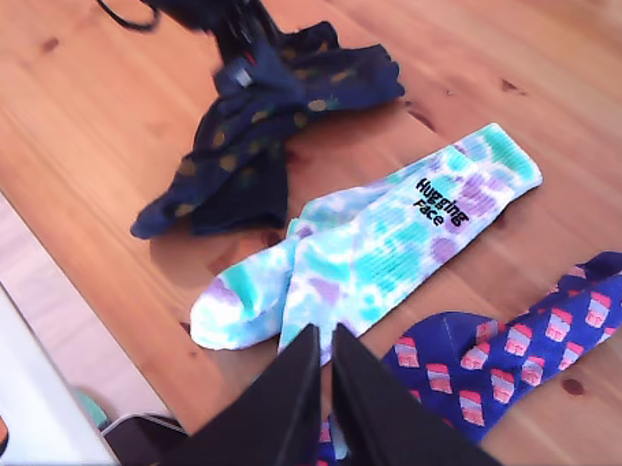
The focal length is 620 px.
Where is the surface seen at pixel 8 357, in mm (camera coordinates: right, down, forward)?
(-218, 90, 454)

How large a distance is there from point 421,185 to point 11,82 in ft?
1.358

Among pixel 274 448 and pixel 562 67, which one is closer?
pixel 274 448

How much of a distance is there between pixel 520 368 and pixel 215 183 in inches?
10.50

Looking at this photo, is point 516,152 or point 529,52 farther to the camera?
point 529,52

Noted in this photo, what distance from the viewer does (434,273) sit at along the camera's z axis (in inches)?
19.08

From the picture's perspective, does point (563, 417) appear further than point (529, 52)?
No

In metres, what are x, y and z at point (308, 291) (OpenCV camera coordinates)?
(-0.002, 0.041, 0.432)

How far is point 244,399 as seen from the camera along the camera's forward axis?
0.320 feet

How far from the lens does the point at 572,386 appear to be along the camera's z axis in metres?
0.438

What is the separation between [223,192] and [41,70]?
254 mm

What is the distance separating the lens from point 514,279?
0.479m

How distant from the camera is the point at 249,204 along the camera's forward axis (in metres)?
0.509

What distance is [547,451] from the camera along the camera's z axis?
418 millimetres

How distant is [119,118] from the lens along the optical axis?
0.581m

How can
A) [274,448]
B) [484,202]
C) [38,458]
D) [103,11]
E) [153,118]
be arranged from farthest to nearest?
[103,11] > [153,118] > [484,202] > [38,458] > [274,448]

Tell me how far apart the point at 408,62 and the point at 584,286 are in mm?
272

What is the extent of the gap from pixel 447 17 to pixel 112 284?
1.360 ft

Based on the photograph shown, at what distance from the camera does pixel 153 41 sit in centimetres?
62.8

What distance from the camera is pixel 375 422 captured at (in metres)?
0.090

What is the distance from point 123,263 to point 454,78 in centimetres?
34.4

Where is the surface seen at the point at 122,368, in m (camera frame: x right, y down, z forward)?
(-0.140, 0.100, 0.466)

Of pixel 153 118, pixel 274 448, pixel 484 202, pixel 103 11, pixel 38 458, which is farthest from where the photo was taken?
pixel 103 11
